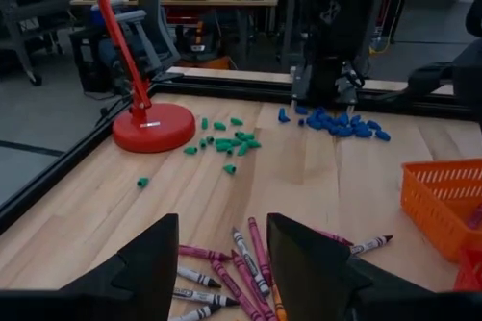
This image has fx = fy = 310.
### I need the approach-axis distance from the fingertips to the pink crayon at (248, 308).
~129 mm

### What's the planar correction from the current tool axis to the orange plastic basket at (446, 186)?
right by 294 mm / down by 87 mm

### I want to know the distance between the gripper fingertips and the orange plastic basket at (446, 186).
~401 mm

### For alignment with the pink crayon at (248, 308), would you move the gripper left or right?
right

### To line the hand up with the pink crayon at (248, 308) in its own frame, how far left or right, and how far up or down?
right by 34 mm / down by 155 mm

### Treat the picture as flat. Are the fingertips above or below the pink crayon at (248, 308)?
above

